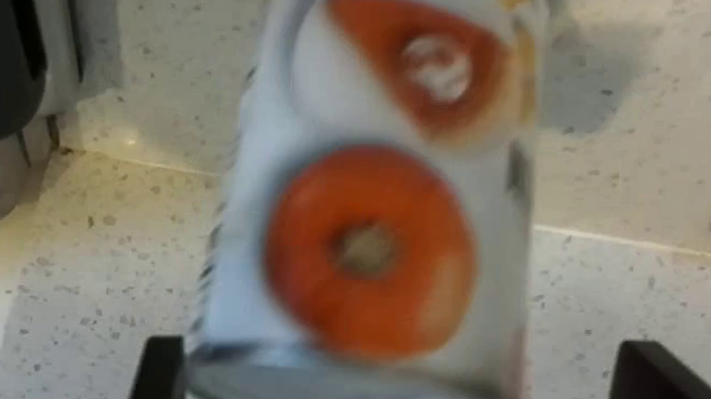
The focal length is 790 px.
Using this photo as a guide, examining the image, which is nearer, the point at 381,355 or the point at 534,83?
the point at 381,355

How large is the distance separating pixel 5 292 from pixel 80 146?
6.2 cm

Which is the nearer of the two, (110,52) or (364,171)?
(364,171)

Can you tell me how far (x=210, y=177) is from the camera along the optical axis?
30.8 cm

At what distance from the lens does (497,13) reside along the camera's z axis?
0.615ft

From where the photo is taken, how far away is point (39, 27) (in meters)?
0.20

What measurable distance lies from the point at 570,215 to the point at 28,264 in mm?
205

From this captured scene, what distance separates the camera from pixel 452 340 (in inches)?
6.03

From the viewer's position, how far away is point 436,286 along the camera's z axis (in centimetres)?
15.6

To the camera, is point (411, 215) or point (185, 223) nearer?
point (411, 215)

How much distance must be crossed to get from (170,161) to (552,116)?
0.451ft

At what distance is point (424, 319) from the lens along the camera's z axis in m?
0.15

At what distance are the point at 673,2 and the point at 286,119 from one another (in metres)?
0.11

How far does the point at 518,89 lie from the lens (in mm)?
184

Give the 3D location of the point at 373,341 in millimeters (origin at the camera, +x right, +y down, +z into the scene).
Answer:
(3, 27, 149)

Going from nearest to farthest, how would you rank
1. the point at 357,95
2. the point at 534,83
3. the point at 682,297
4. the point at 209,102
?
the point at 357,95, the point at 534,83, the point at 209,102, the point at 682,297

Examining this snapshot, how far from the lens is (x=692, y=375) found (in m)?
0.15

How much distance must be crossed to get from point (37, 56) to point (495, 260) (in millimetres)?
132

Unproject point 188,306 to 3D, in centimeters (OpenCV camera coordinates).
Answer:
(-6.1, 3.9, 28.3)

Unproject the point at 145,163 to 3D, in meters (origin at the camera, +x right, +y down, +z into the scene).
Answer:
(-0.082, -0.014, 0.304)

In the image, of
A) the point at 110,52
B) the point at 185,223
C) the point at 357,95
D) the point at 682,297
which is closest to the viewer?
the point at 357,95

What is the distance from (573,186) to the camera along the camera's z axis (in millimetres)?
301

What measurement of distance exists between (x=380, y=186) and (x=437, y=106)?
0.02m
